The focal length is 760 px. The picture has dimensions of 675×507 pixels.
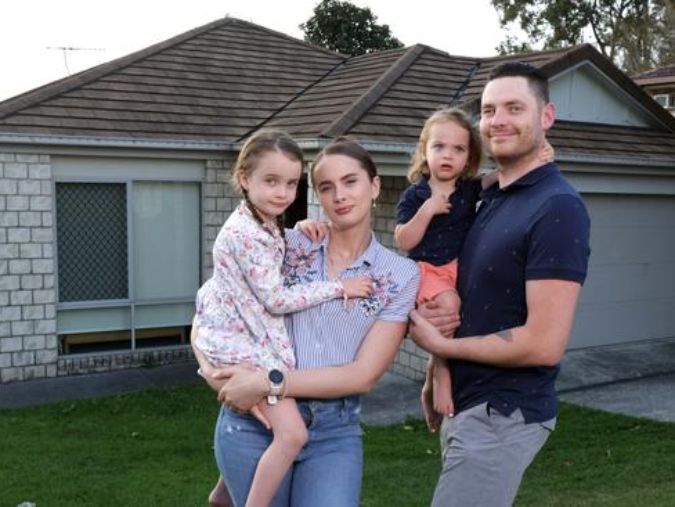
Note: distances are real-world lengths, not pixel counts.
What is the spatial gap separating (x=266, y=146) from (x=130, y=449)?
16.0 feet

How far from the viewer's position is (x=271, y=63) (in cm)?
1223

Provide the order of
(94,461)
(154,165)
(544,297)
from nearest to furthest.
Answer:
1. (544,297)
2. (94,461)
3. (154,165)

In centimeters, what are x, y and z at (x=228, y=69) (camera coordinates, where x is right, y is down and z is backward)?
(-166, -280, -1165)

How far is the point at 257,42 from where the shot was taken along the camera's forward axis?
1269 cm

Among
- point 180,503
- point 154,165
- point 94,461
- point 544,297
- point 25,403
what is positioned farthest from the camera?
point 154,165

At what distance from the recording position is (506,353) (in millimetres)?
2333

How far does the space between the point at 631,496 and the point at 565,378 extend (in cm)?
394

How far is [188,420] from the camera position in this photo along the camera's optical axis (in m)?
7.54

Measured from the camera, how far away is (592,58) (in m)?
10.0

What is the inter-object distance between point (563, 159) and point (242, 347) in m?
7.62

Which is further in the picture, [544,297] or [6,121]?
[6,121]

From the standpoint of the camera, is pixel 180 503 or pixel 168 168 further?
pixel 168 168

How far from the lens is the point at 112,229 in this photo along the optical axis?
9.67m

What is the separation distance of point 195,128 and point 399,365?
4.08 metres

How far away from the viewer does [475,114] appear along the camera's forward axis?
911 centimetres

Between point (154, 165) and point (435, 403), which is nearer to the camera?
point (435, 403)

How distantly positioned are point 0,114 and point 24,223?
4.35ft

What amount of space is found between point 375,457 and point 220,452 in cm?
403

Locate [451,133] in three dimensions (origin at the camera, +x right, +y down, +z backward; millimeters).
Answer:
(422, -442, -2795)

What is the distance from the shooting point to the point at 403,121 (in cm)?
899

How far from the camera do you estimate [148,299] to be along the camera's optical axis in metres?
9.95

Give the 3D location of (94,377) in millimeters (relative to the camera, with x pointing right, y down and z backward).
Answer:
(-2975, 1518, -9392)
